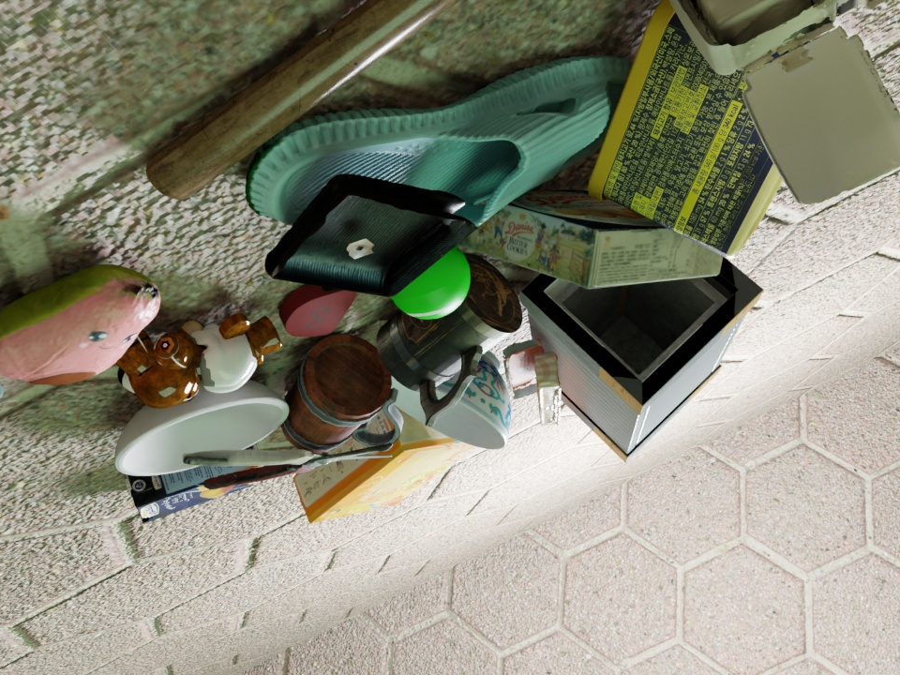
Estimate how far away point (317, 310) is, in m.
0.669
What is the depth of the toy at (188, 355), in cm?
63.2
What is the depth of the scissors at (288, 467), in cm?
79.3
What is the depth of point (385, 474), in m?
0.974
